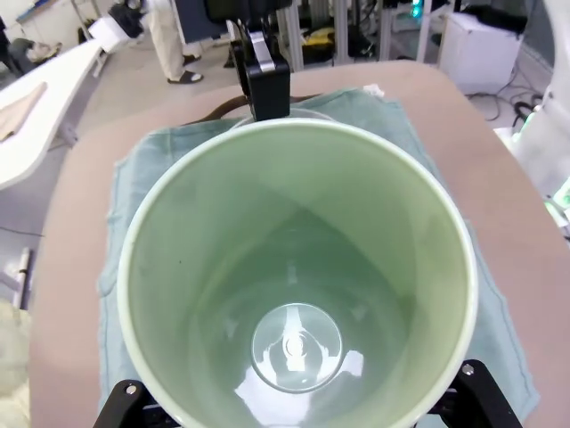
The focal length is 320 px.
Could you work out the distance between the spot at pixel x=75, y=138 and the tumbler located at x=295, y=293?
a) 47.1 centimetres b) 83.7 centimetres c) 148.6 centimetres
b)

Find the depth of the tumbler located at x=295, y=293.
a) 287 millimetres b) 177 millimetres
b)

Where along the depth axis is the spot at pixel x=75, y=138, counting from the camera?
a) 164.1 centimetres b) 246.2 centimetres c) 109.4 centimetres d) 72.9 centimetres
d)

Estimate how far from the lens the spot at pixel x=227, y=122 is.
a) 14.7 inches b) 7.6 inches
a)

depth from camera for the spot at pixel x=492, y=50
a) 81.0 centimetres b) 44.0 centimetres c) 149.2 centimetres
c)

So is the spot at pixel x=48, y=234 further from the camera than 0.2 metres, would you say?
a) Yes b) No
a)

